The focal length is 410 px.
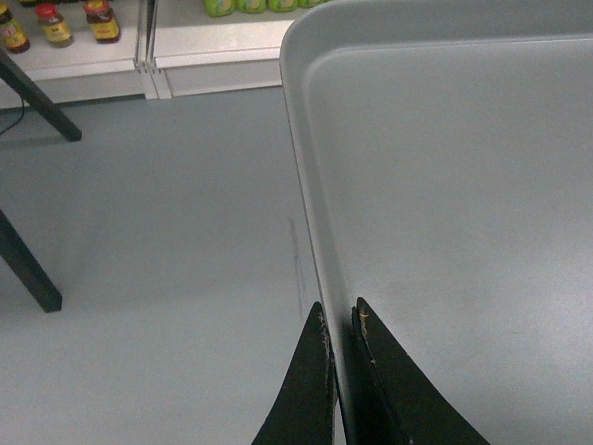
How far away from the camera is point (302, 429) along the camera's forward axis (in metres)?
0.062

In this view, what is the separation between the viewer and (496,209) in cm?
12.2

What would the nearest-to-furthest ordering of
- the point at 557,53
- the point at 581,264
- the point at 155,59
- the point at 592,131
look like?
the point at 581,264 → the point at 592,131 → the point at 557,53 → the point at 155,59

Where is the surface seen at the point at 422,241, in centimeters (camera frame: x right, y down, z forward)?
(3.6, 0.5, 11.6)

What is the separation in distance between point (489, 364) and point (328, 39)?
121mm

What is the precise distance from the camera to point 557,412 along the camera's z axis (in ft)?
0.305

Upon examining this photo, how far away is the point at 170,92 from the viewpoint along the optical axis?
4.354 feet

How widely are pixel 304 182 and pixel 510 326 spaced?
67 mm

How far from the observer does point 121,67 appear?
1.197 meters

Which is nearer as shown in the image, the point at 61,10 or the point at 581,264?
the point at 581,264

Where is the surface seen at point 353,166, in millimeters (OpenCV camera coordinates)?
(18, -18, 131)

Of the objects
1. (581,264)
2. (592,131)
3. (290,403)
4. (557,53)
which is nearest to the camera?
(290,403)

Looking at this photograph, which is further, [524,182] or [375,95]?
[375,95]

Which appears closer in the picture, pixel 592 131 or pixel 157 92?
pixel 592 131

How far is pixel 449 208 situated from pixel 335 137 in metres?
0.044

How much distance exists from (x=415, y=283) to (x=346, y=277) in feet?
0.062

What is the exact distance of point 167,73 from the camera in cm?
125.9

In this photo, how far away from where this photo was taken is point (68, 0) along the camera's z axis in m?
1.345

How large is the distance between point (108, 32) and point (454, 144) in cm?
133.3

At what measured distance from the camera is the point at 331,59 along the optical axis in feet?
0.505

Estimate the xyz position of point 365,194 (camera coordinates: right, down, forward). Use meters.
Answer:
(0.021, -0.009, 0.126)

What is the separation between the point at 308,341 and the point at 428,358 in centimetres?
3.8

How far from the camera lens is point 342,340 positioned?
88 mm
